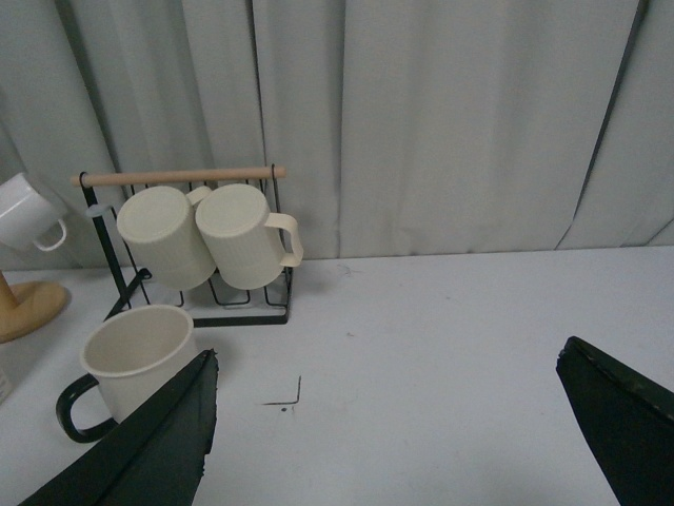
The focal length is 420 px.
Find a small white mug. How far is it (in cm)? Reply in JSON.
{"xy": [155, 220], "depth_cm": 42.4}
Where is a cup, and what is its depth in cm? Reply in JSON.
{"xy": [143, 345], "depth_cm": 41.9}
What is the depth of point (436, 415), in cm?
39.9
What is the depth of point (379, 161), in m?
0.542
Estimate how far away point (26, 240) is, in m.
0.496
